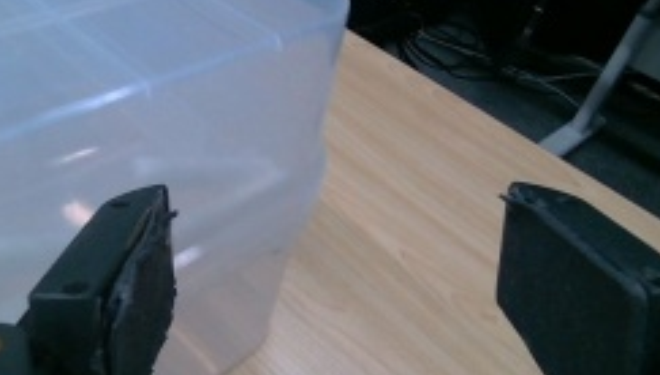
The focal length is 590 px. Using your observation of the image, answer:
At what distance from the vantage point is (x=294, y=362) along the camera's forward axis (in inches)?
11.48

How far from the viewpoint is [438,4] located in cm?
205.4

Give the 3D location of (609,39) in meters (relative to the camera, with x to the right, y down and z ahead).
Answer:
(0.883, -0.471, 1.933)

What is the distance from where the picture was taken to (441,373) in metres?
0.306

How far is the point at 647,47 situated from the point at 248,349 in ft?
5.116

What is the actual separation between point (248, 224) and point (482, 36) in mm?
1904

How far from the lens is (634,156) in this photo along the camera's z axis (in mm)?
1716

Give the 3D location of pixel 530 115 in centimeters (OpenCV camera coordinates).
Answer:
(58.8, -21.3, 178.6)

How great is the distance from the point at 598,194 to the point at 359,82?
200mm

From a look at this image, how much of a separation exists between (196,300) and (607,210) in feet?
1.074

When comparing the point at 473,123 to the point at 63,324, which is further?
the point at 473,123

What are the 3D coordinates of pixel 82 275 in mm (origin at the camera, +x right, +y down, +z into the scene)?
(-30, 11, 70)

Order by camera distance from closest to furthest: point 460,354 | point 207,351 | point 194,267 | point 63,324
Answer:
point 63,324 < point 194,267 < point 207,351 < point 460,354

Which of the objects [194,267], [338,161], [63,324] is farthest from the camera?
[338,161]

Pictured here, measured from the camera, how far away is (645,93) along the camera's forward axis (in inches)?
76.23

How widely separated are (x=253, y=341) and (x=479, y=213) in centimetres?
19.0

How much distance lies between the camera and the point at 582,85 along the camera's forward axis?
75.60 inches

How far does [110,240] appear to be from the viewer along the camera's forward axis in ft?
0.258

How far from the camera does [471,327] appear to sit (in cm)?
33.2

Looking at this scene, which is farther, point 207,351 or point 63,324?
point 207,351

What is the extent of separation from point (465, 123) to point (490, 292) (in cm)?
17.0

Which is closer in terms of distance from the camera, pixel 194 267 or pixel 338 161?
pixel 194 267

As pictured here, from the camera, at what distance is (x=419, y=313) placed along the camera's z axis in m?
0.331
